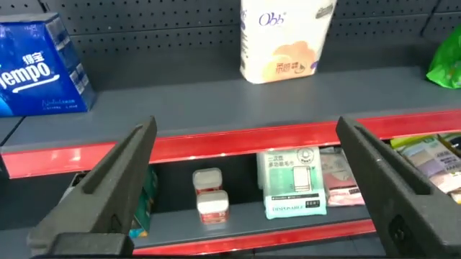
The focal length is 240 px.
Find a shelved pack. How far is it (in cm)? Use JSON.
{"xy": [284, 39], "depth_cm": 39.7}
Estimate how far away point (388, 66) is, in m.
0.50
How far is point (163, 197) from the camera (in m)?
0.76
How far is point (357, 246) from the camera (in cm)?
95.5
